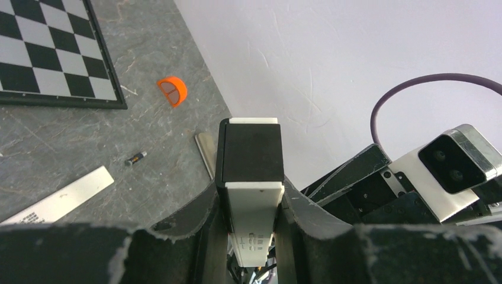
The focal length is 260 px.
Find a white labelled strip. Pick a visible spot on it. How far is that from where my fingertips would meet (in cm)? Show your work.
Where the fingertips would meet: pixel (251, 174), depth ≈ 14.9 cm
White labelled strip: pixel (56, 205), depth ≈ 29.6 cm
Forward = object depth - fingertip depth = 29.6 - 14.9 = 14.7 cm
Right of the fingertips ≈ -23.0 cm
Down from the fingertips ≈ 5.5 cm
Distance = sqrt(forward^2 + right^2 + down^2) = sqrt(14.7^2 + (-23.0)^2 + 5.5^2) = 27.8 cm
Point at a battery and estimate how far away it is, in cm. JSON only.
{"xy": [141, 154], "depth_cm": 43.2}
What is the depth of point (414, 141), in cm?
72.8
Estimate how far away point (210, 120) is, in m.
0.686
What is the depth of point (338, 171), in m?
0.217
